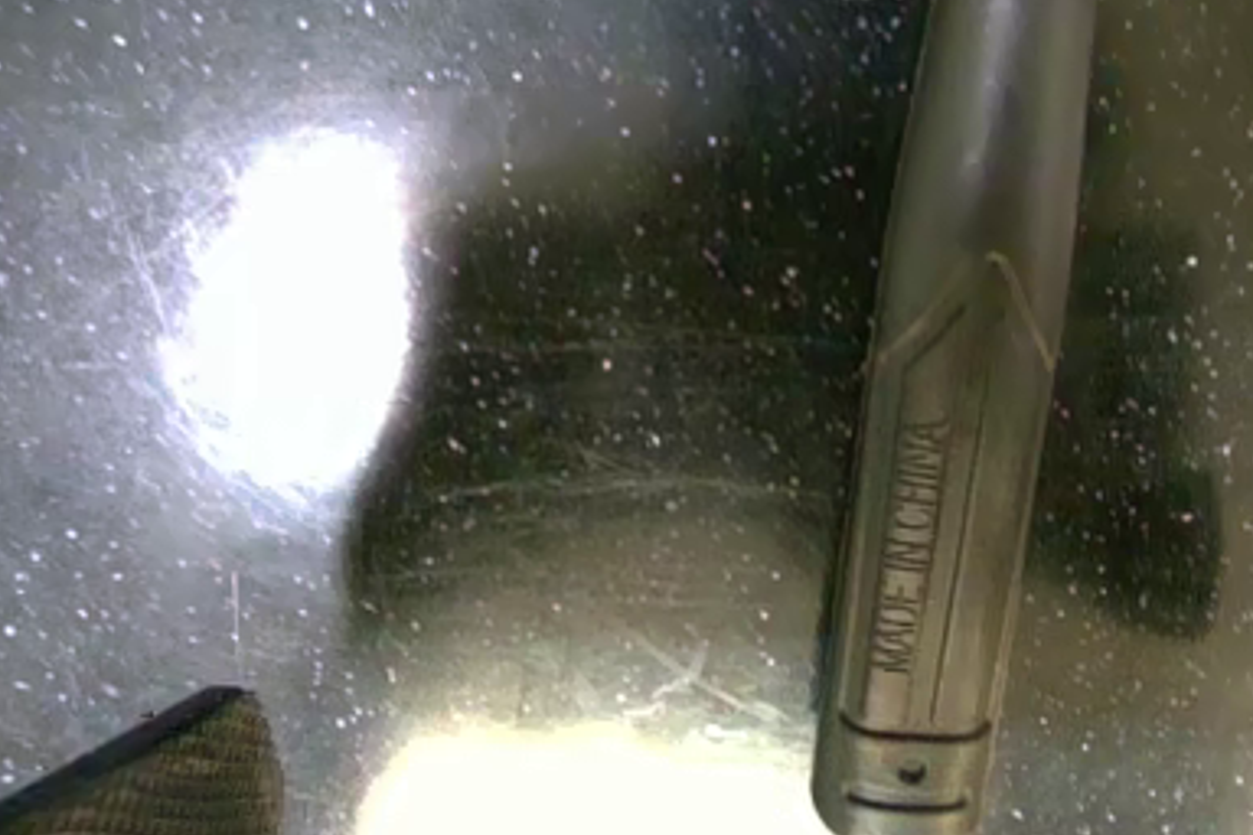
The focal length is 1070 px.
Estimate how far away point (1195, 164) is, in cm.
9.5
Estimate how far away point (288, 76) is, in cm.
9.4
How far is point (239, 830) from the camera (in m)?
0.091
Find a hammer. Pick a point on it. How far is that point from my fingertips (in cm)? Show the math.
Where the fingertips would meet: at (777, 704), depth ≈ 9.9 cm
Hammer: at (960, 432), depth ≈ 9.2 cm
Forward = object depth − fingertip depth = 9.2 − 9.9 = -0.7 cm
Right of the fingertips ≈ 1.6 cm
Down from the fingertips ≈ -2.6 cm
Straight-line distance = √(forward² + right² + down²) = √((-0.7)² + 1.6² + (-2.6)²) = 3.1 cm
